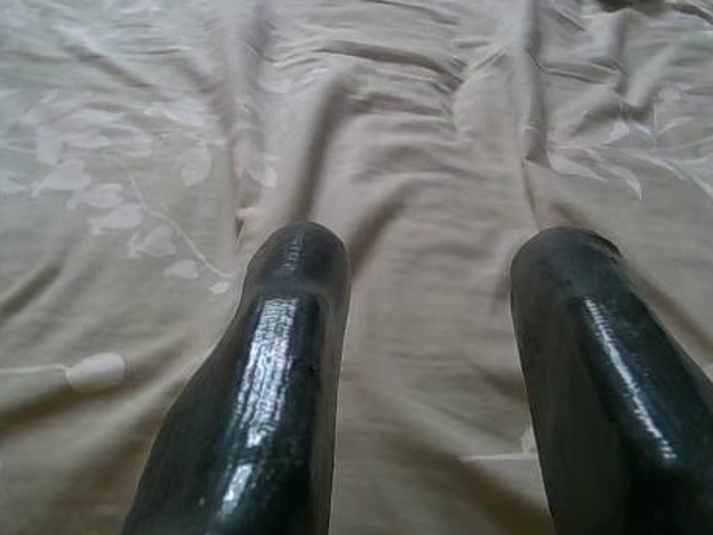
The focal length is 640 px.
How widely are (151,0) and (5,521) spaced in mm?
377

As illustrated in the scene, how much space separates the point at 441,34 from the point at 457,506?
0.364 meters

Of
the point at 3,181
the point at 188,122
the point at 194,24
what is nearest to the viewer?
the point at 3,181

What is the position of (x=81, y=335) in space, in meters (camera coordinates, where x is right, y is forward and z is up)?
(-0.119, 0.276, -0.029)

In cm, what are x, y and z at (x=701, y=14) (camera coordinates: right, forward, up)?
(31.9, 54.7, 23.4)

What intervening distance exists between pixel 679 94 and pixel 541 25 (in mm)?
122

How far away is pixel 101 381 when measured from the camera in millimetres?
263

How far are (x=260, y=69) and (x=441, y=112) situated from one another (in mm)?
127

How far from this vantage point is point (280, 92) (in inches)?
15.93

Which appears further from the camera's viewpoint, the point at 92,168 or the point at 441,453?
the point at 92,168

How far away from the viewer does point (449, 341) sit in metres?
0.289

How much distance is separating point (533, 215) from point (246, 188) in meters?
0.162

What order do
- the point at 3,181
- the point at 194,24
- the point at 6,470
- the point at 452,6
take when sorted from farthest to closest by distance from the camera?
the point at 452,6 → the point at 194,24 → the point at 3,181 → the point at 6,470

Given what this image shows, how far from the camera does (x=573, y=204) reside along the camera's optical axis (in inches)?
14.12

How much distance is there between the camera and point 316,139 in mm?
375

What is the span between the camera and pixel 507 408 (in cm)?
27.2

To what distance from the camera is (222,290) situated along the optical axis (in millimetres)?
296

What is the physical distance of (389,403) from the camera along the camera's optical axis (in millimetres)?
266

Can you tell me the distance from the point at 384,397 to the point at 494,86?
0.866ft

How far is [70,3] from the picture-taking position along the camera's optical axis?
0.455 m

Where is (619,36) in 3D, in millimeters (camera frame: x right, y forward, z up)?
(221, 505, 195)

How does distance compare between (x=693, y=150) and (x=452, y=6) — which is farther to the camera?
(x=452, y=6)

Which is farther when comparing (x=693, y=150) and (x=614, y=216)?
(x=693, y=150)
